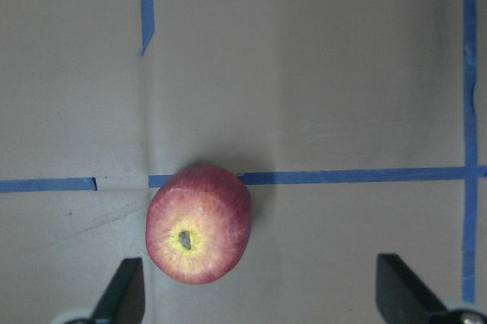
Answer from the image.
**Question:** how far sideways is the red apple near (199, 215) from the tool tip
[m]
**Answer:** 0.031m left.

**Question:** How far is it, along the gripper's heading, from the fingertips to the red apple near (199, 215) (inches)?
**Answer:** 3.1in in the pointing direction.

